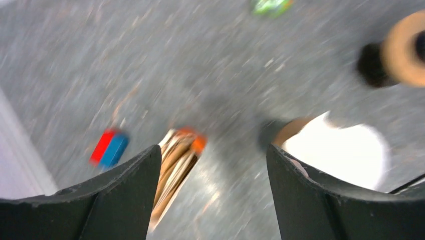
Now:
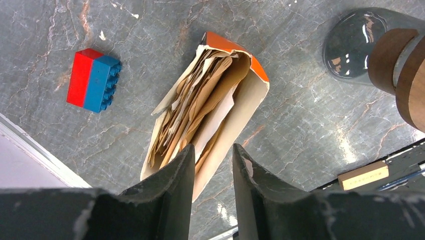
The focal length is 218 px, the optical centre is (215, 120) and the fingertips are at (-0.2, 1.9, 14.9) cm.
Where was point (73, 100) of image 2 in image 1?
[93, 160]
